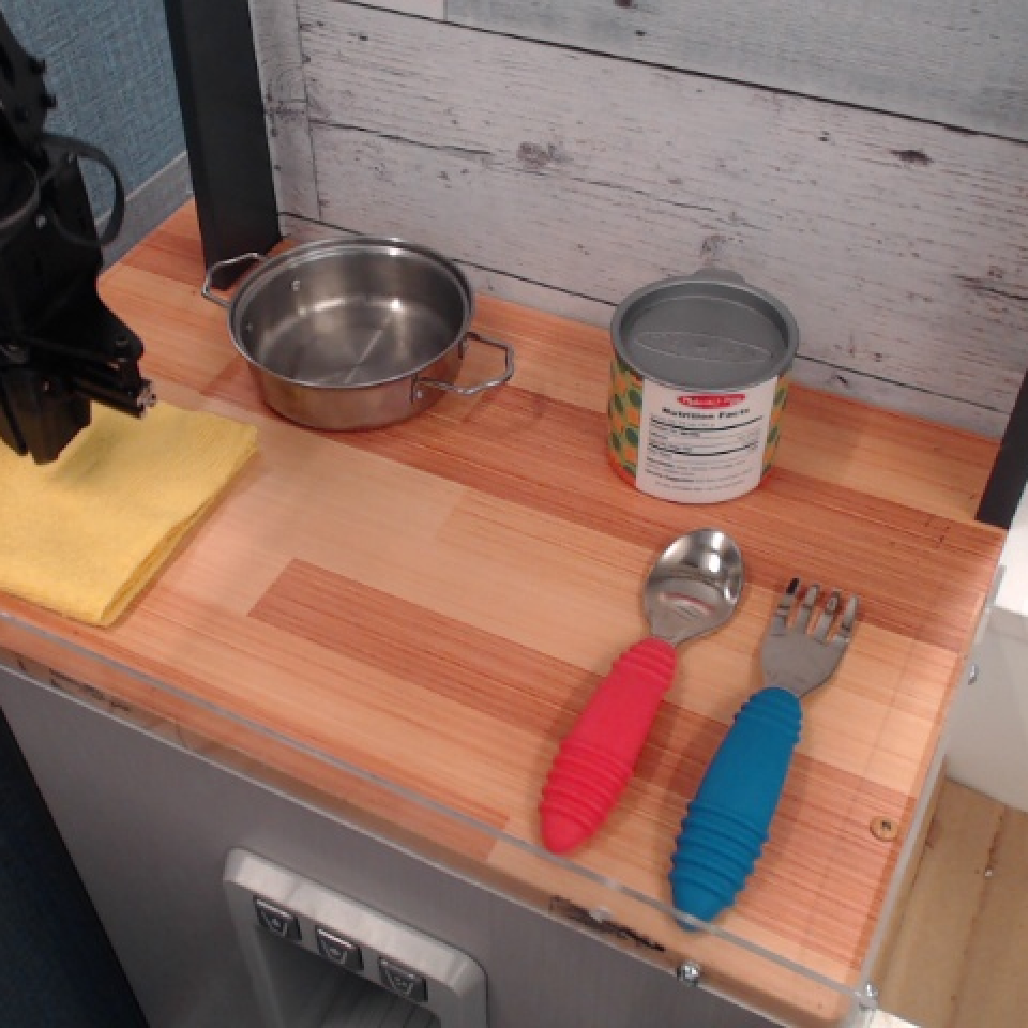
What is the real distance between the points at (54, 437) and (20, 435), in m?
0.025
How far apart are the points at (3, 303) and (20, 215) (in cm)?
3.4
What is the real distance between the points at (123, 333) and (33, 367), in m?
0.036
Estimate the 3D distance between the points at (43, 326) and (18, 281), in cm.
1.8
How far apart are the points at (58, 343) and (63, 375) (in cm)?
2.3
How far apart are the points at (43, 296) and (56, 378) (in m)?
0.028
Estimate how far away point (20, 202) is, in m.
0.400
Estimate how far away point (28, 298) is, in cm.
42.6
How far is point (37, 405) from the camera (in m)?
0.450
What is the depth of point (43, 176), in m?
0.412
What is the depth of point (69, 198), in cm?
42.7
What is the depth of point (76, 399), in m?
0.476
